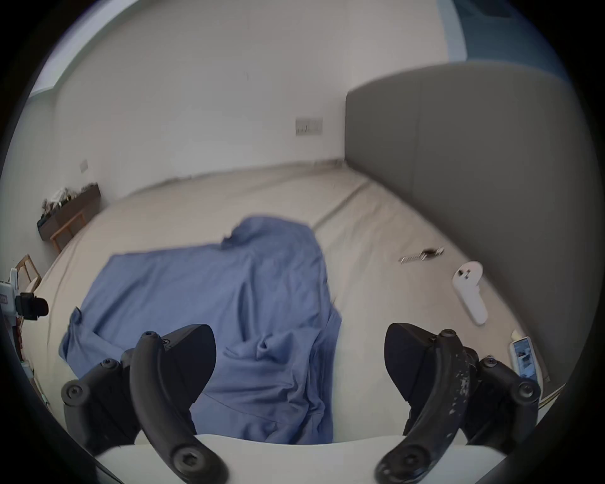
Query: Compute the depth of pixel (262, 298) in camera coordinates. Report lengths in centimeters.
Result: 28.4 cm
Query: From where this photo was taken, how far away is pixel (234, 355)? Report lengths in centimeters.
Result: 19.6 cm
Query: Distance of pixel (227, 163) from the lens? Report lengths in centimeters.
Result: 109.5 cm
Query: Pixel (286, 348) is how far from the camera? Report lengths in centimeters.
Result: 20.1 cm
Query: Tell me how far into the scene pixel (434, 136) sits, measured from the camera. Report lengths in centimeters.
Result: 35.2 cm
